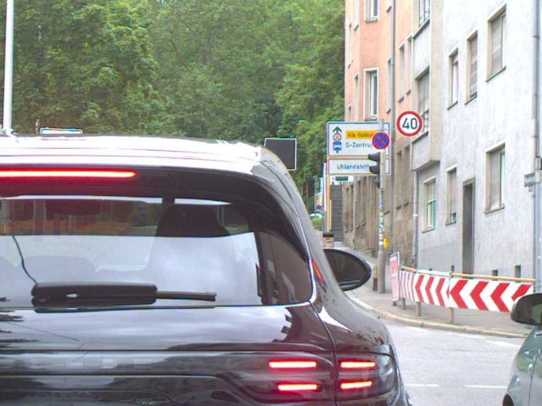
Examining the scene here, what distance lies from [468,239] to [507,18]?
22.4 feet

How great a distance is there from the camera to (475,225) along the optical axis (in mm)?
47310

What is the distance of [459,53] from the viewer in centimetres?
5051

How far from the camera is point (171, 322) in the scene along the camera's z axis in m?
4.94

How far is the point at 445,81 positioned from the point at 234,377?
159 ft

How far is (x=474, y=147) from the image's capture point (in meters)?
47.6

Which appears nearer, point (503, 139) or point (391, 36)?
point (503, 139)

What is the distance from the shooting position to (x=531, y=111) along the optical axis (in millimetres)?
39893

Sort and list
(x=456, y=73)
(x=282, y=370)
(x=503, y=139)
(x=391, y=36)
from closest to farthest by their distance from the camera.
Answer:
(x=282, y=370), (x=503, y=139), (x=456, y=73), (x=391, y=36)

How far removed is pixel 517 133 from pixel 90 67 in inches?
874

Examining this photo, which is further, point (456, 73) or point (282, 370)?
point (456, 73)

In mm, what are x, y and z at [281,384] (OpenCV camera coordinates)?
(24, 431, 4987)

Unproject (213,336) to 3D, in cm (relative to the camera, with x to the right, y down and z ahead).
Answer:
(-14, 32, 499)

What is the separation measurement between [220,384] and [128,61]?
57.6 meters

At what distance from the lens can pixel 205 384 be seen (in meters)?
4.86

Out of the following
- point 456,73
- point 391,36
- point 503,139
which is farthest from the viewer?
point 391,36

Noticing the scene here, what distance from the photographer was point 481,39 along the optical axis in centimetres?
4700

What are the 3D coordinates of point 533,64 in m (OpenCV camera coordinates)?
(4.95, -2.60, 39.97)

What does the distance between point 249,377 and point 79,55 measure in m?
56.3

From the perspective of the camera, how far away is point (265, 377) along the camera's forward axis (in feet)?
16.2

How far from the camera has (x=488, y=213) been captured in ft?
151

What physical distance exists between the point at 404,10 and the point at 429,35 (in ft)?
19.9
